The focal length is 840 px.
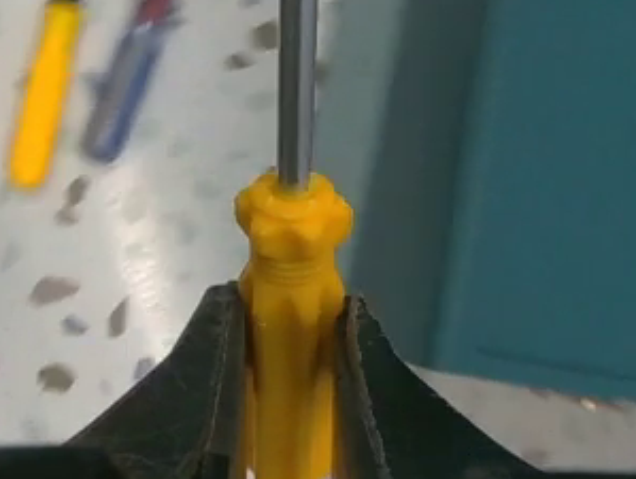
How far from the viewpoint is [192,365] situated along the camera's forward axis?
105mm

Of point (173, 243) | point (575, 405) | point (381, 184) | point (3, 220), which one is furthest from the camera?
point (575, 405)

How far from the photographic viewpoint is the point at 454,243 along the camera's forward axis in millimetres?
270

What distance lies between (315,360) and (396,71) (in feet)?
0.696

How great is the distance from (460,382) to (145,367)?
0.167 m

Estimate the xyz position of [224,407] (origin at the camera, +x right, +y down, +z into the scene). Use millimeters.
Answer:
(-10, 18, 93)

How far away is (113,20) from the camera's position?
1.284 feet

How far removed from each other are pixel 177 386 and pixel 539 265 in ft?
0.677

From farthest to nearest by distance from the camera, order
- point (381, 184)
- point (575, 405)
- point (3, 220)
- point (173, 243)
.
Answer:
point (575, 405) → point (173, 243) → point (3, 220) → point (381, 184)

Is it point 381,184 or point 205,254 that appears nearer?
point 381,184

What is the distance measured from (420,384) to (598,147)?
217 millimetres

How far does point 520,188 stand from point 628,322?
6.3cm

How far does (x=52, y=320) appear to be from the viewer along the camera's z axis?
380mm

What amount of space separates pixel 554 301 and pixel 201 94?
20.4 centimetres

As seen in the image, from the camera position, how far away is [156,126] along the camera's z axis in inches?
15.65

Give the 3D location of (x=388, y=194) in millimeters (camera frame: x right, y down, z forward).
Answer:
(26, -17, 313)

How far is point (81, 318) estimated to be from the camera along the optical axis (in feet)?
1.262

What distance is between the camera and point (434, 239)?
0.275 m

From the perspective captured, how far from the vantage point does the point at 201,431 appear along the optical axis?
85mm

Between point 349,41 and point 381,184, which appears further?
point 349,41

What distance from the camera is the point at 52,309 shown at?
380 millimetres

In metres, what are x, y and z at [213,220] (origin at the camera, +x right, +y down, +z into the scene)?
(-0.051, -0.010, 0.407)

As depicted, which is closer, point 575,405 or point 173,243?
point 173,243
